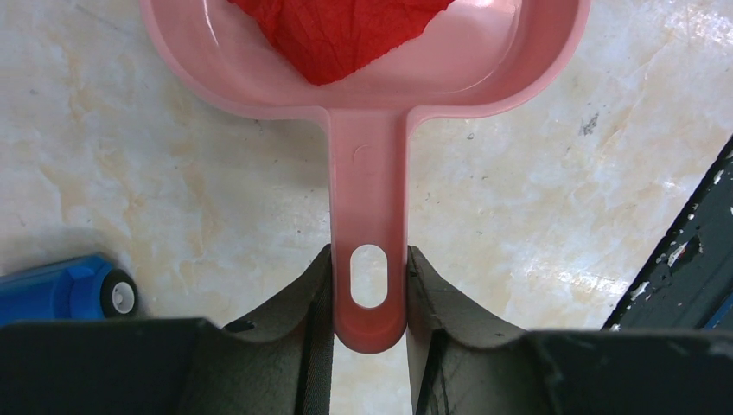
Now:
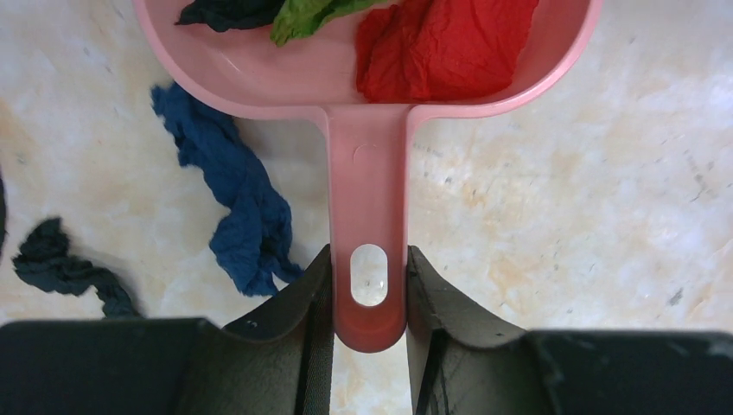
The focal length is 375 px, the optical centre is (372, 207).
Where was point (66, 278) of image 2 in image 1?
moved
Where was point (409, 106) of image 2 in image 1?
moved
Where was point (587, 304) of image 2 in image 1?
[490, 129]
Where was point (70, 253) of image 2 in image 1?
out of view
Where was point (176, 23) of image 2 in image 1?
out of view
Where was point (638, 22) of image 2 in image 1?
out of view
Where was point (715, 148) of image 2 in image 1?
out of view
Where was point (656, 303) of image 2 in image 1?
[568, 132]
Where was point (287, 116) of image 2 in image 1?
moved
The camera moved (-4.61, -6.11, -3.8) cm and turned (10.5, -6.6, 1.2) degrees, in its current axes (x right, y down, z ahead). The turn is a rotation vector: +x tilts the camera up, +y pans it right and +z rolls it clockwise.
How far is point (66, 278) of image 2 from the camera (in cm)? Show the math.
Match in image 1: it moved, so can't triangulate
Depth by eye ≈ 19.0 cm
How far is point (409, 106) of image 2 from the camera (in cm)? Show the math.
Match in image 1: it moved, so can't triangulate
Depth by eye ≈ 11.9 cm
